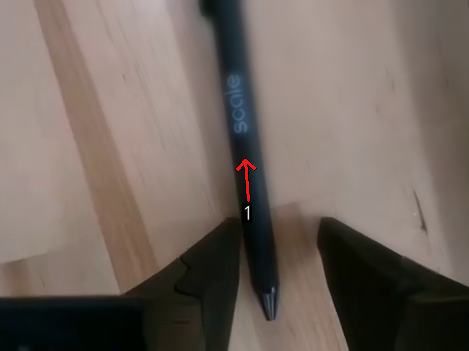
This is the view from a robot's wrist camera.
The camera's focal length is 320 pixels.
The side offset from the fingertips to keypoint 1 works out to 1.3 centimeters left.
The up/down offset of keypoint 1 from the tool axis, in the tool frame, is 2.9 centimeters up.
